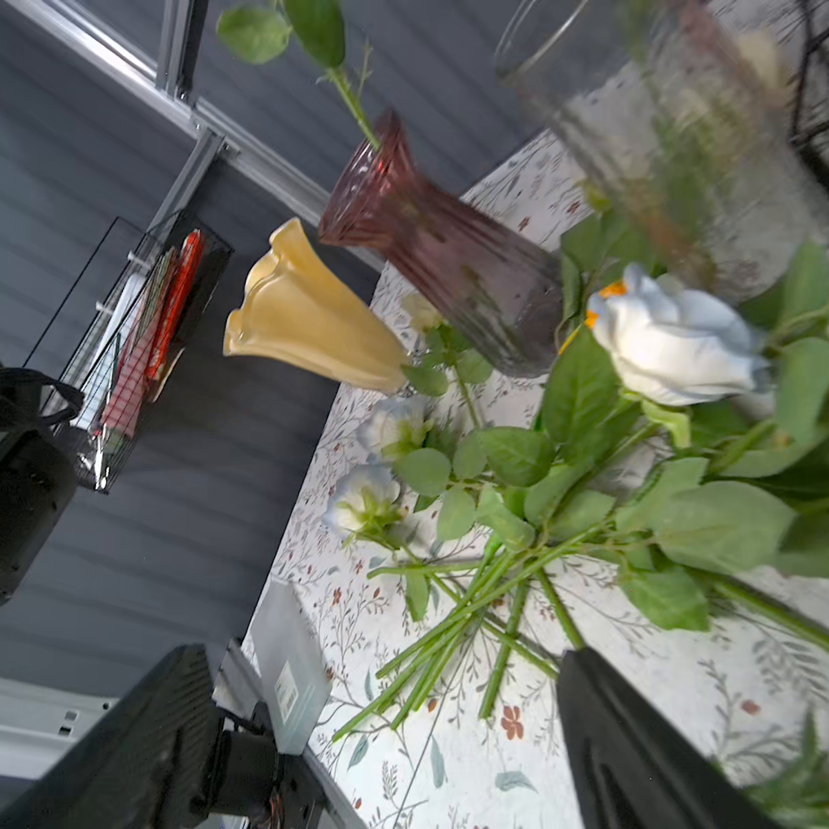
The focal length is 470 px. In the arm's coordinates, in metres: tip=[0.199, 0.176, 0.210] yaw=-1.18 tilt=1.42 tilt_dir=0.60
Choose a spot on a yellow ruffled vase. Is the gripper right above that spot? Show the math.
Yellow ruffled vase: at (303, 320)
Spot straight below the gripper: (807, 809)
Offset right in the image ~ -0.165 m
Offset up in the image ~ 0.357 m
Image right, in the arm's axes = (cos(yaw), sin(yaw)) = (cos(-1.18), sin(-1.18)) = (0.381, -0.925)
Image up, in the arm's axes = (-sin(yaw), cos(yaw)) = (0.925, 0.381)
Move = offset right * image right + offset up * image up = -0.165 * (0.381, -0.925) + 0.357 * (0.925, 0.381) = (0.267, 0.289) m
Target = tip + move = (0.199, 0.176) + (0.267, 0.289) = (0.466, 0.465) m
Length of the move = sqrt(0.267**2 + 0.289**2) = 0.393 m
Lined up (within 0.02 m)? 0.393 >= 0.02, so no
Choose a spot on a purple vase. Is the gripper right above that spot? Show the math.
Purple vase: at (483, 274)
Spot straight below the gripper: (807, 809)
Offset right in the image ~ -0.008 m
Offset up in the image ~ 0.292 m
Image right, in the arm's axes = (cos(yaw), sin(yaw)) = (cos(-1.18), sin(-1.18)) = (0.381, -0.925)
Image up, in the arm's axes = (-sin(yaw), cos(yaw)) = (0.925, 0.381)
Move = offset right * image right + offset up * image up = -0.008 * (0.381, -0.925) + 0.292 * (0.925, 0.381) = (0.267, 0.119) m
Target = tip + move = (0.199, 0.176) + (0.267, 0.119) = (0.466, 0.295) m
Length of the move = sqrt(0.267**2 + 0.119**2) = 0.292 m
Lined up (within 0.02 m)? 0.292 >= 0.02, so no
